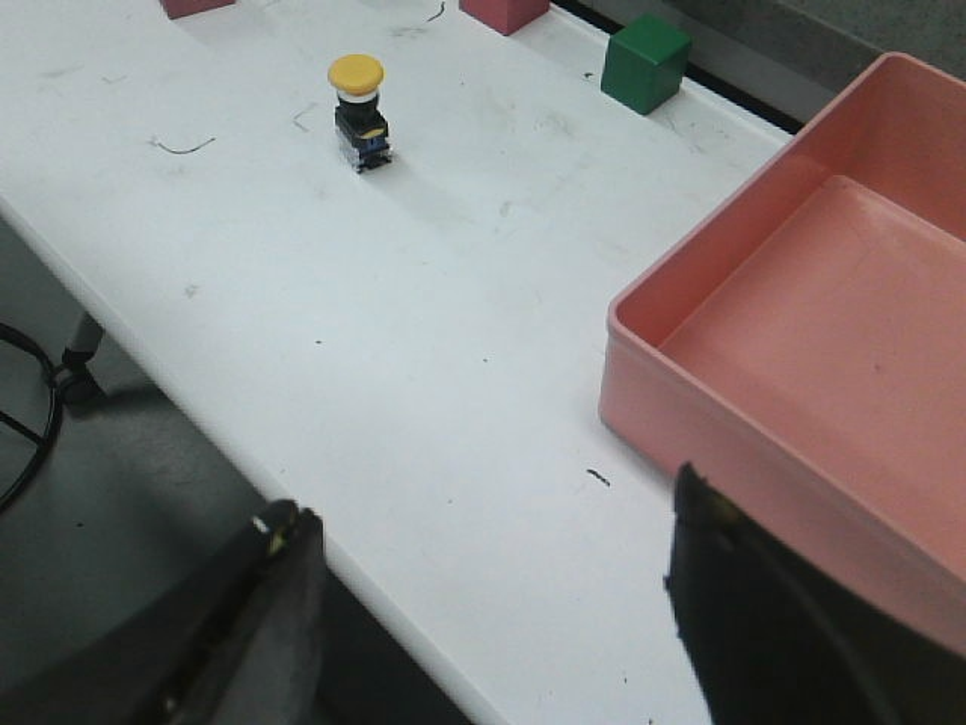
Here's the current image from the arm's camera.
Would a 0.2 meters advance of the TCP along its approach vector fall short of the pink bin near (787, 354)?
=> Yes
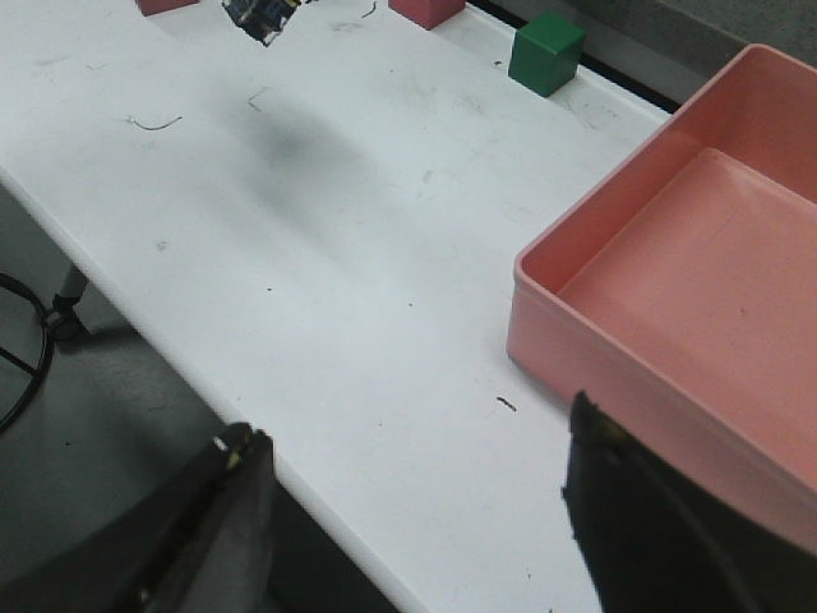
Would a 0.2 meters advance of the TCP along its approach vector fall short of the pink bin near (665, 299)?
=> Yes
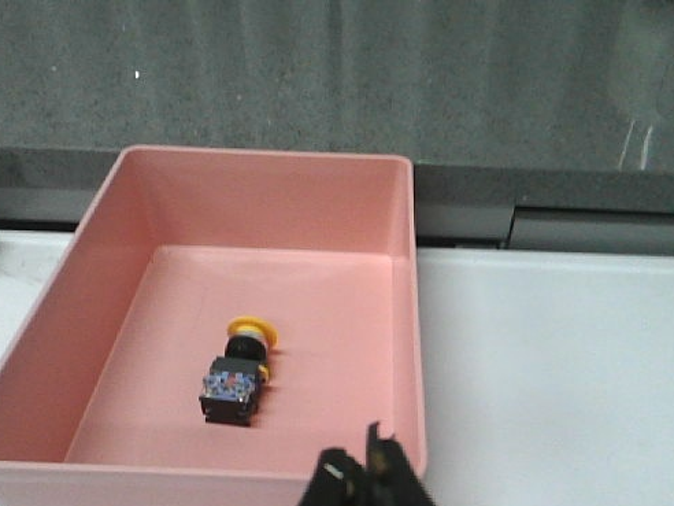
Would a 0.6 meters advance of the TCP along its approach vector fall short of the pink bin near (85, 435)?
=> No
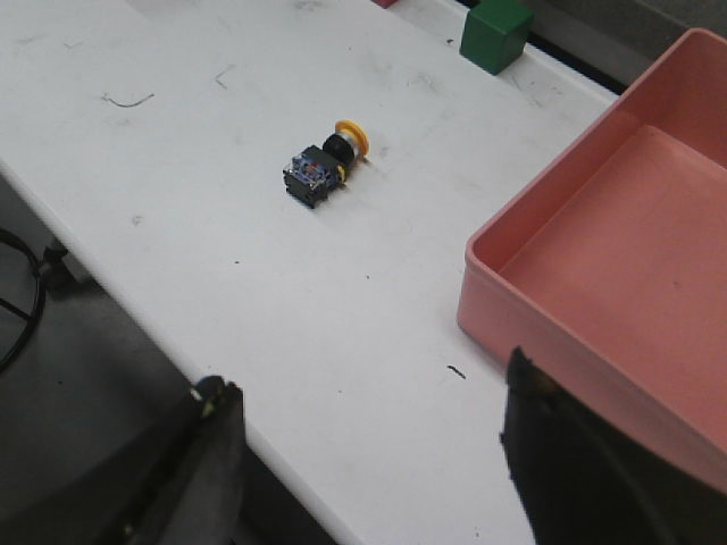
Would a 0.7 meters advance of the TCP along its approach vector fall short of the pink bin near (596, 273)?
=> No
